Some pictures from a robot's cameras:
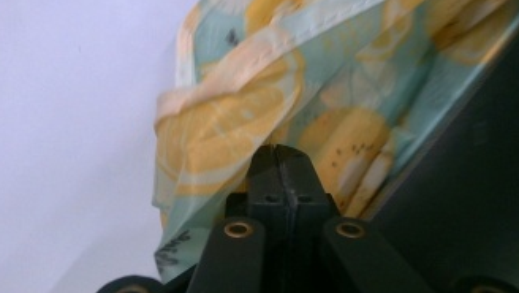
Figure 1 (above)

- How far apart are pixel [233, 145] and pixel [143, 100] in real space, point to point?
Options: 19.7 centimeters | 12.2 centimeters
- 12.2 centimeters
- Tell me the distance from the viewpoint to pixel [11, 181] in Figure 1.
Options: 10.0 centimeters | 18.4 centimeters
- 18.4 centimeters
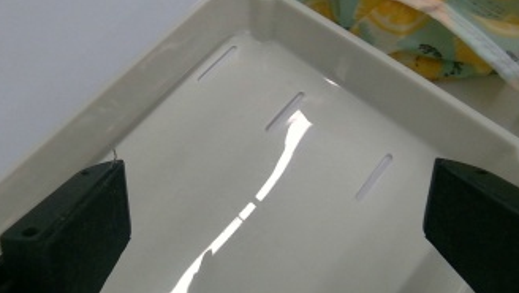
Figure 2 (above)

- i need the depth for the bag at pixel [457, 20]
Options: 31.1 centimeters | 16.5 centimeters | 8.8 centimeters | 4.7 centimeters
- 16.5 centimeters
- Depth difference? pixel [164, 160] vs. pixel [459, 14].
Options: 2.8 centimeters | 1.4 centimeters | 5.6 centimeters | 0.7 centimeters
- 2.8 centimeters
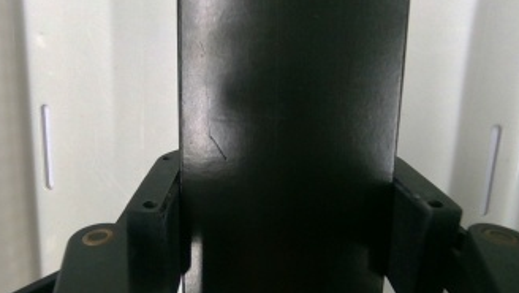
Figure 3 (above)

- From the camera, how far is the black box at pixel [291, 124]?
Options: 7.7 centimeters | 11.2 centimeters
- 7.7 centimeters
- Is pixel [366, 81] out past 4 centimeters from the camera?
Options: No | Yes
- Yes
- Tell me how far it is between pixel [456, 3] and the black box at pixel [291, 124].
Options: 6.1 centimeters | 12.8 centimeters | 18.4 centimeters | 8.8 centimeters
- 8.8 centimeters
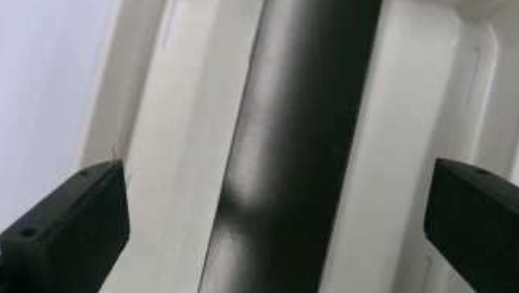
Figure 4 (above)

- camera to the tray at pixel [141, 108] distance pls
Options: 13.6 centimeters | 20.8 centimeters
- 20.8 centimeters
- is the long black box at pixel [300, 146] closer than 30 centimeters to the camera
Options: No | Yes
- Yes
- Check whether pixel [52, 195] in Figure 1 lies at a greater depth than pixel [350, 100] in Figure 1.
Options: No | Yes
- Yes
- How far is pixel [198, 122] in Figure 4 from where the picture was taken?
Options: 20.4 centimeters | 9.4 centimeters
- 20.4 centimeters
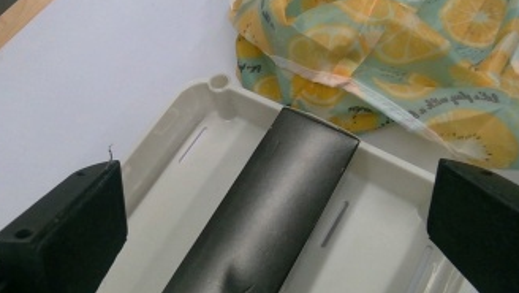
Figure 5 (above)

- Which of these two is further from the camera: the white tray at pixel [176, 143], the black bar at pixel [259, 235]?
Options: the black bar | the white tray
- the white tray
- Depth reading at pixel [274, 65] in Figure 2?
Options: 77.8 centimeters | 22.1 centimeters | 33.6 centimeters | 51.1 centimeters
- 22.1 centimeters
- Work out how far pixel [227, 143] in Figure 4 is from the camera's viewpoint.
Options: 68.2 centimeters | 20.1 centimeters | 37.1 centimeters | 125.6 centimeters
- 20.1 centimeters
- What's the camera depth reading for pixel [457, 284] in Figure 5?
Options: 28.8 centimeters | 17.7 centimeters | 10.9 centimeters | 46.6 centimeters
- 17.7 centimeters
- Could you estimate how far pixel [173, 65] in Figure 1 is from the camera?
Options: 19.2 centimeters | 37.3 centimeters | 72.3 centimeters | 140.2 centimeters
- 19.2 centimeters
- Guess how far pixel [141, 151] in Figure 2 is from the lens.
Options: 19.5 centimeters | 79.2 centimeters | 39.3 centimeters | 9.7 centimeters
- 19.5 centimeters
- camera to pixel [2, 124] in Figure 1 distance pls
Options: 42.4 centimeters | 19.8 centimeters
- 19.8 centimeters
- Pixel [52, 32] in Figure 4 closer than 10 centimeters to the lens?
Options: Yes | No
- No
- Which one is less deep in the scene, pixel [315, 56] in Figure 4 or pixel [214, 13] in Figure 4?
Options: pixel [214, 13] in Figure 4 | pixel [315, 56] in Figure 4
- pixel [315, 56] in Figure 4
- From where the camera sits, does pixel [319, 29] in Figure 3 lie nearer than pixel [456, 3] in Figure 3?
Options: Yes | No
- Yes
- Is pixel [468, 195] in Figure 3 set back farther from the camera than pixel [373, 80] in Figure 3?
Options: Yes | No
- Yes
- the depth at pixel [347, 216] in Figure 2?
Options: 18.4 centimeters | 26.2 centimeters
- 18.4 centimeters
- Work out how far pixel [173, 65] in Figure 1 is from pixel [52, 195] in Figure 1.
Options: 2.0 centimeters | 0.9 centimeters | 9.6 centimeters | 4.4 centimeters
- 9.6 centimeters
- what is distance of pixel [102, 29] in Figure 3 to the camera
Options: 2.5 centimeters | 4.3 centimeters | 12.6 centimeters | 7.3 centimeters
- 12.6 centimeters
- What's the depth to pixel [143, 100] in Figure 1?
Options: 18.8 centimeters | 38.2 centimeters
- 18.8 centimeters
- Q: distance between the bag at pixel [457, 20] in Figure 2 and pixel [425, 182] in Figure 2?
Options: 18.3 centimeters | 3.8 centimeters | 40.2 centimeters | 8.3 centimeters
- 8.3 centimeters
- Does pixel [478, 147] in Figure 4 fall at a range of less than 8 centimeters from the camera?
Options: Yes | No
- No
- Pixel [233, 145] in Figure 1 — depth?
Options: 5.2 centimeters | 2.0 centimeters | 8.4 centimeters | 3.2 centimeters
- 8.4 centimeters
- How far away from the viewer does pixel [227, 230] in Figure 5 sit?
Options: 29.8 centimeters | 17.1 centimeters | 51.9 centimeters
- 17.1 centimeters
